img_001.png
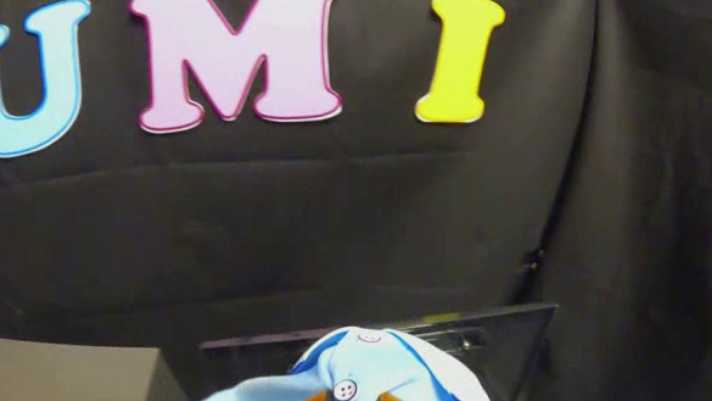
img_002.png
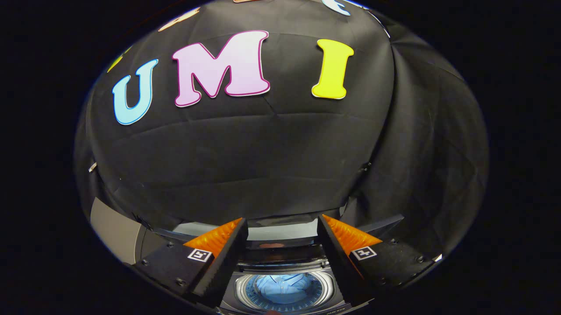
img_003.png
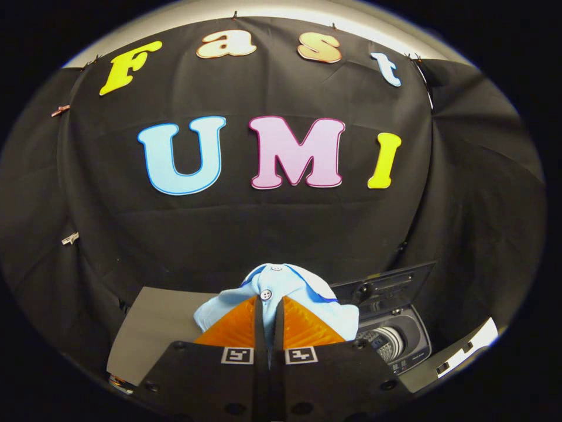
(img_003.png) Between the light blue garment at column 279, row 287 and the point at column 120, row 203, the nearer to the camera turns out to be the light blue garment at column 279, row 287.
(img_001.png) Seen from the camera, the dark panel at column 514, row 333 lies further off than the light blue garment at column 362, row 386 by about 26.5 cm.
